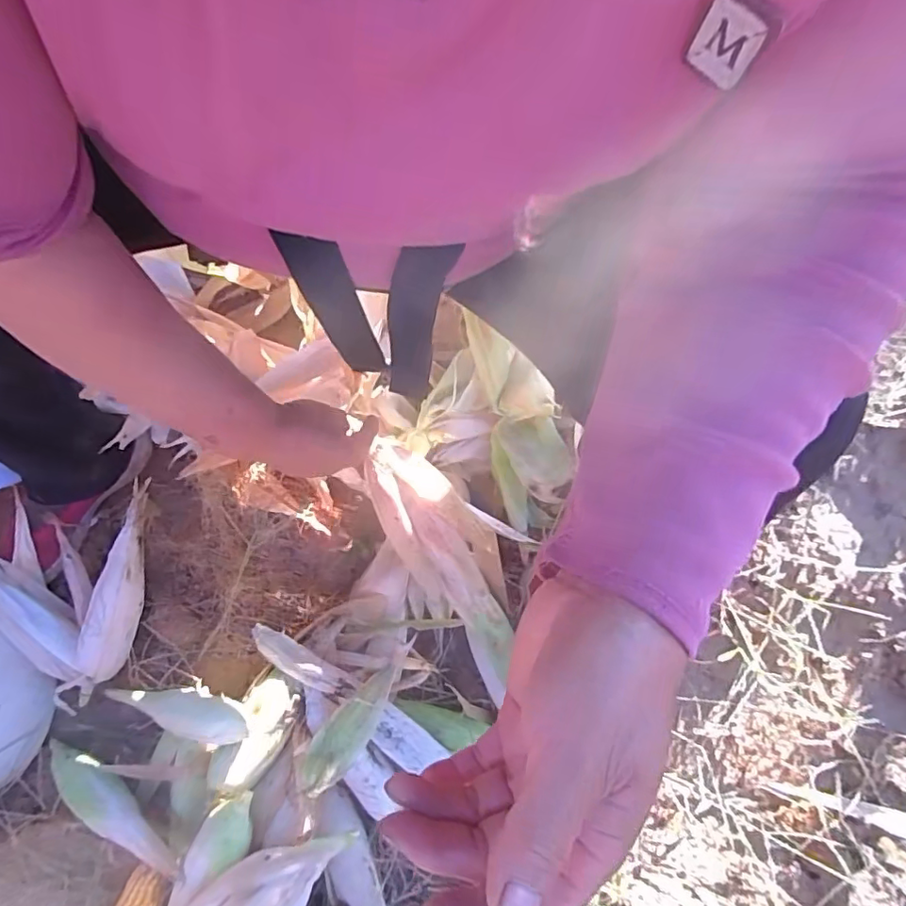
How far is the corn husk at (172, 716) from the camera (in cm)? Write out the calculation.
Edge pixels: (105, 691), (248, 734)
Real span ≈ 17.5 cm
Span in the image = sqrt((248 - 105)^2 + (734 - 691)^2) = 149 px
Focal length ≈ 560 px
Distance from the camera = focal length * real span / span in the image = 560 * 17.5 / 149 = 65.8 cm
